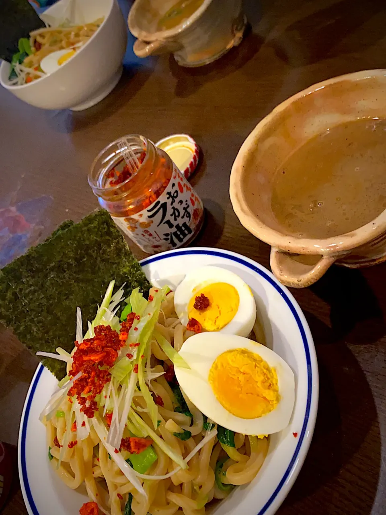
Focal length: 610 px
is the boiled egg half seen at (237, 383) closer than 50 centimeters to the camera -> yes
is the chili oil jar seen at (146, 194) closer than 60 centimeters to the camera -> yes
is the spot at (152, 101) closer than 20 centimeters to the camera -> no
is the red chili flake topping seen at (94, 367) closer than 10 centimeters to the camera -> no
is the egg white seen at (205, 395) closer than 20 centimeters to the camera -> no
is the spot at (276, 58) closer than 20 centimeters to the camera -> no
